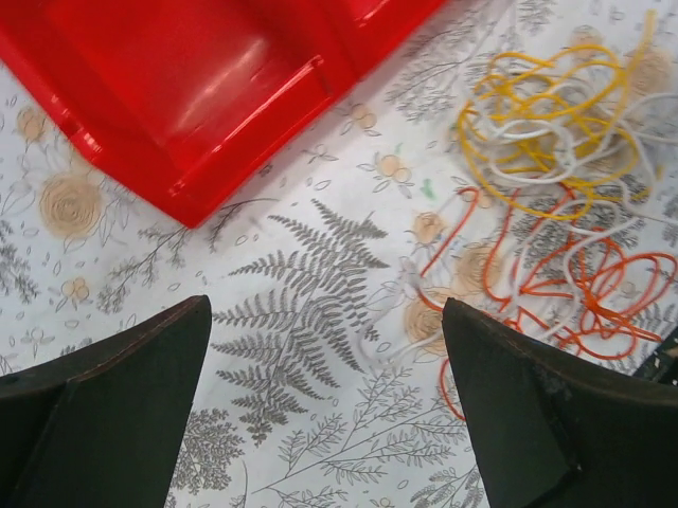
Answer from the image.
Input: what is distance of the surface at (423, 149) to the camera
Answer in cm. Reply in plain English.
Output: About 24.7 centimeters from the camera.
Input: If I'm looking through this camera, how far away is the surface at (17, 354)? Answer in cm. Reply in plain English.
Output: I'd say 26.5 centimeters.
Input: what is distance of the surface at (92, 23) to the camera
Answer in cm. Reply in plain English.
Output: That's 24.6 centimeters.
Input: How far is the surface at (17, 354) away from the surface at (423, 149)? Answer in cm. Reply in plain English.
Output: approx 28.7 centimeters
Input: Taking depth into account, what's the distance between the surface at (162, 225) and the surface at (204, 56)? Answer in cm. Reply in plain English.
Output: Close to 10.5 centimeters.
